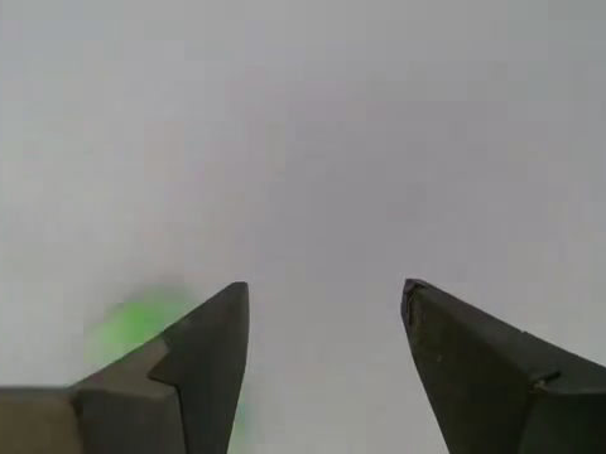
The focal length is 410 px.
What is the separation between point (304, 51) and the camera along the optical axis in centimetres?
14.4

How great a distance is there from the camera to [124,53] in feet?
0.469

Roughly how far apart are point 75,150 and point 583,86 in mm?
186

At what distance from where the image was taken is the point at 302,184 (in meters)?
0.153

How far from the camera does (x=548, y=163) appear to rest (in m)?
0.153

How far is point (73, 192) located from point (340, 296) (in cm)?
11.0

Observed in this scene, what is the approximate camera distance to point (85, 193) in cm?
15.2

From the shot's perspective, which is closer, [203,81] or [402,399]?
[203,81]

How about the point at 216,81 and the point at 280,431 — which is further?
the point at 280,431

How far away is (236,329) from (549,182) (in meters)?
0.131

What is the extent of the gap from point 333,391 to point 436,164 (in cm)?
10.0

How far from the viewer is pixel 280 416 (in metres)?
0.171

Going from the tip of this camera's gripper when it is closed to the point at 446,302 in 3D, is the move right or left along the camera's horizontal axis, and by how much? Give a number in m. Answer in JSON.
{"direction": "right", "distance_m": 0.025}

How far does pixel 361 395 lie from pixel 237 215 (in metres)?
0.091

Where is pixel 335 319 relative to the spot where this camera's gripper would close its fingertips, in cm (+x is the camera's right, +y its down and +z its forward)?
(0.7, 1.7, 5.4)

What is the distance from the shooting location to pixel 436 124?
0.150 meters

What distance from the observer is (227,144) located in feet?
0.492

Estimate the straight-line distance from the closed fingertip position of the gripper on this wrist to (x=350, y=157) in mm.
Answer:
63

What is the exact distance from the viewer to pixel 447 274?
160 mm

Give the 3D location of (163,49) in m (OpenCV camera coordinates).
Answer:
(-0.050, -0.063, 0.143)

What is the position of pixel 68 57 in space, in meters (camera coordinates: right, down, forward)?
(-0.084, -0.061, 0.143)

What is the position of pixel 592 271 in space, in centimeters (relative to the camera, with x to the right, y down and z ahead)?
(11.2, 1.7, 16.1)

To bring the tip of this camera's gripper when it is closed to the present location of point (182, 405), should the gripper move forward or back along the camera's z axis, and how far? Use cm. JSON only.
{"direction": "back", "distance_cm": 5.2}

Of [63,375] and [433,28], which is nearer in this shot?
[433,28]

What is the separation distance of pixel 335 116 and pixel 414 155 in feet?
0.107
